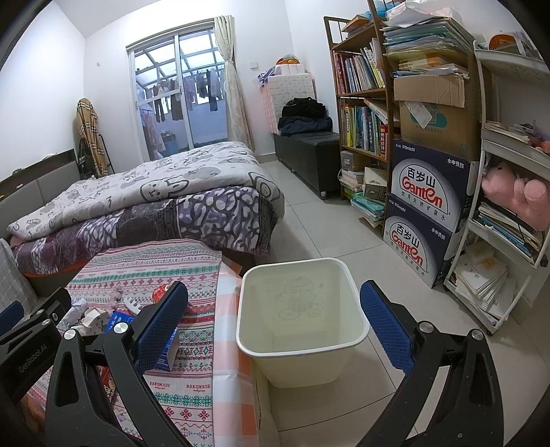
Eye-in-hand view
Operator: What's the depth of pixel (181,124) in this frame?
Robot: About 235.4 cm from the camera.
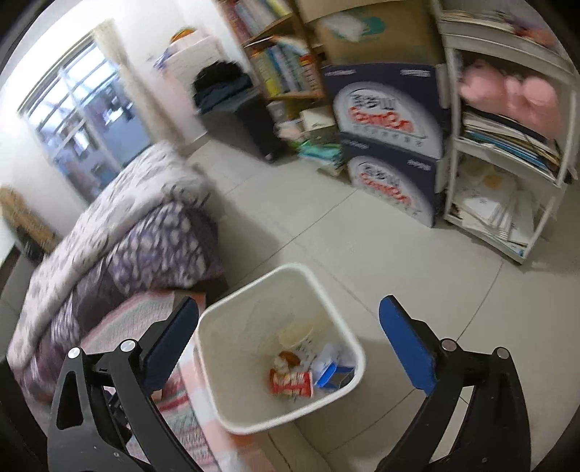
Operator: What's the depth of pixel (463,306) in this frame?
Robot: About 42.4 cm from the camera.
